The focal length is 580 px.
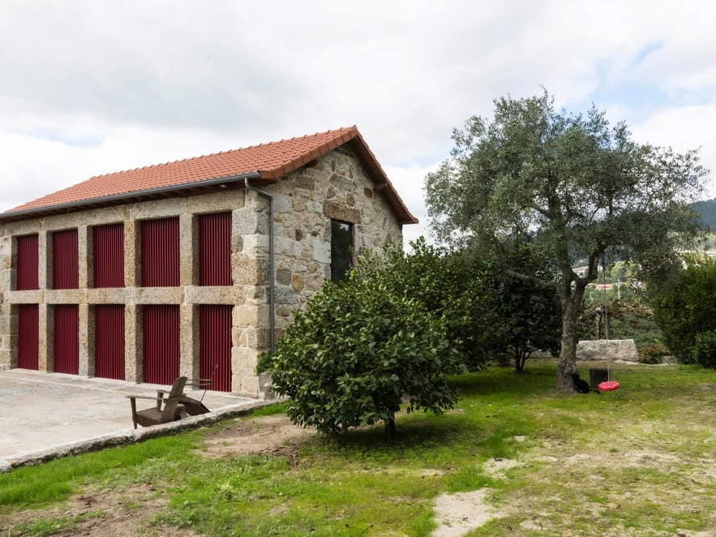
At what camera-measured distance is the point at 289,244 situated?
11315mm

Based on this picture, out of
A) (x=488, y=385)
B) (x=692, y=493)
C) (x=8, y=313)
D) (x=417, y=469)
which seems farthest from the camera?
(x=8, y=313)

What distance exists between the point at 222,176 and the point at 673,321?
476 inches

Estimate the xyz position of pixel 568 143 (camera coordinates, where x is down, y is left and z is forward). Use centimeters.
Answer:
(-216, -366, 1017)

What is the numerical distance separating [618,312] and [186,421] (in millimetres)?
15867

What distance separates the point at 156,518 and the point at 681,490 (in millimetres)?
4712

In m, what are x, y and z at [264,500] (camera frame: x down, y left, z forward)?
(2.10, 0.84, 5.26)

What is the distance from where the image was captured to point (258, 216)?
10622 mm

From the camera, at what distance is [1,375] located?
14.2m

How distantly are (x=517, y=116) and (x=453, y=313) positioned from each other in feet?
12.9

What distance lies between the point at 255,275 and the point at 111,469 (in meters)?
4.85

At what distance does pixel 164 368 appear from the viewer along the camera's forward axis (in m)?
12.2

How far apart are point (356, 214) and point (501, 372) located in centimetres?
561

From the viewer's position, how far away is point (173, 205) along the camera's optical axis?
39.4 ft

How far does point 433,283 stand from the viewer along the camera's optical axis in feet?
35.7

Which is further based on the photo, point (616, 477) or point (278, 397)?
point (278, 397)

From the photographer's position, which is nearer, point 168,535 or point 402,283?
point 168,535

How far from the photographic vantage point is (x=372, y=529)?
15.2 feet

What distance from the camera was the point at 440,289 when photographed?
11.4m

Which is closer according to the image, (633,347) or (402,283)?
(402,283)

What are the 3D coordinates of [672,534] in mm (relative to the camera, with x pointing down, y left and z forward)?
(1994, -2355, 4388)

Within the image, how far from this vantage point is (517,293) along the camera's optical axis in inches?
528

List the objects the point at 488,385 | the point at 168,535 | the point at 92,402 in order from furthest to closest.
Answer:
the point at 488,385 → the point at 92,402 → the point at 168,535
